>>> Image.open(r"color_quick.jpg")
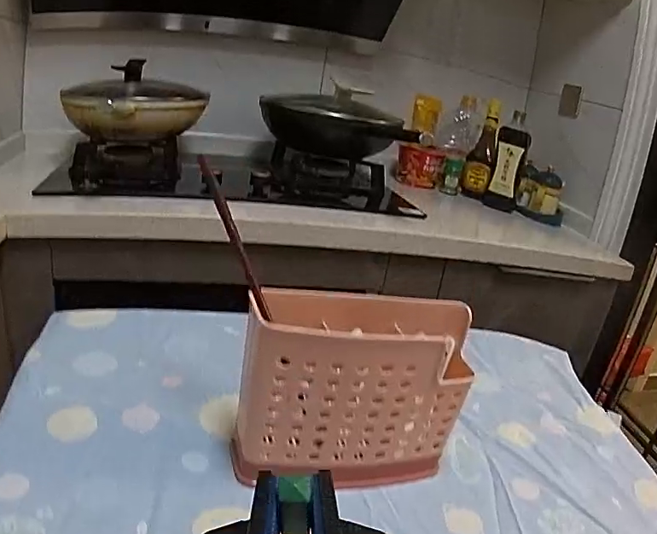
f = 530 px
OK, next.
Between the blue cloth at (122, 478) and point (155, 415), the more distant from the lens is point (155, 415).
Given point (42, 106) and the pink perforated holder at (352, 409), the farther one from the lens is point (42, 106).
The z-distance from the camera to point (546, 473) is 46 centimetres.
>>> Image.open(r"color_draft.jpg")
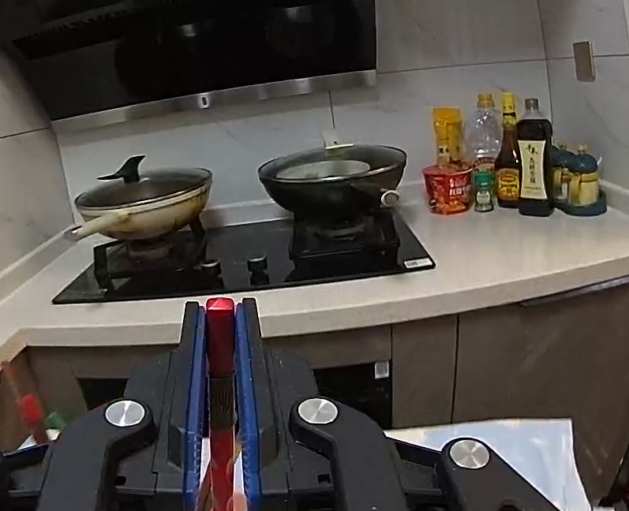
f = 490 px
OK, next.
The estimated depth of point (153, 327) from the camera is 79 centimetres.
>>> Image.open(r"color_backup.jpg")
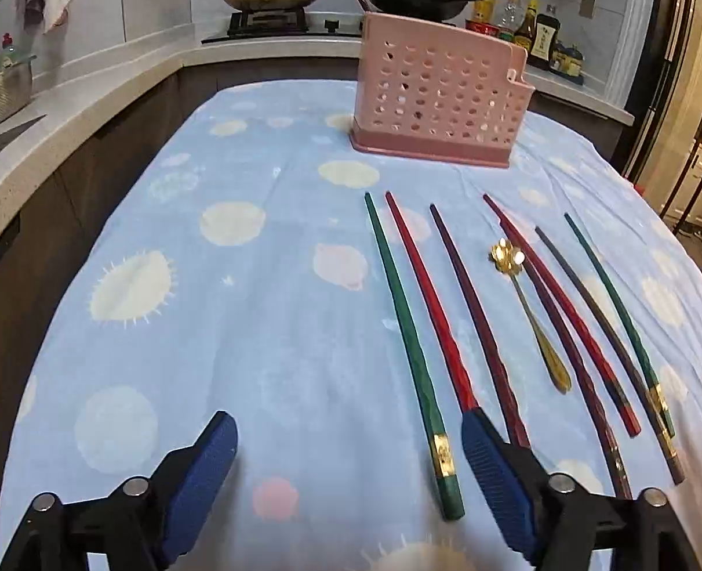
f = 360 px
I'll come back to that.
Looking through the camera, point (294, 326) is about 19 centimetres away.
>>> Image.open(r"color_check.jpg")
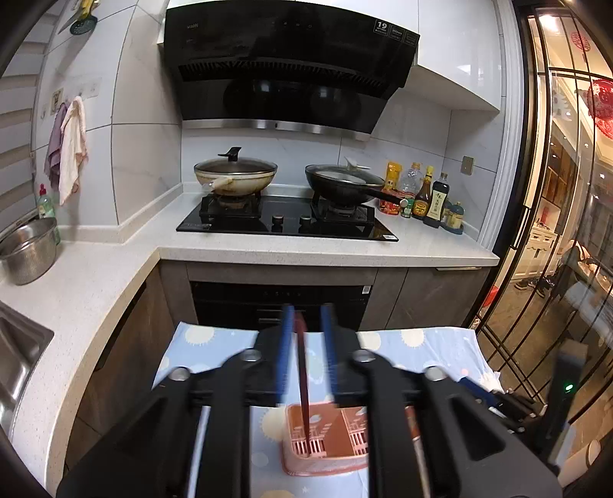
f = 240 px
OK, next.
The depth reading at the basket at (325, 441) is 23 centimetres.
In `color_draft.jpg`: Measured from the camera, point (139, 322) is 80 centimetres away.
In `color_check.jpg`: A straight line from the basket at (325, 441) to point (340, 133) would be 111 centimetres long.
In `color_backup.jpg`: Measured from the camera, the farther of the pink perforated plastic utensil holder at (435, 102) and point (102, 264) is the pink perforated plastic utensil holder at (435, 102).
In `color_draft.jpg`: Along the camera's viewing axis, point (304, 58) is 112 centimetres out.
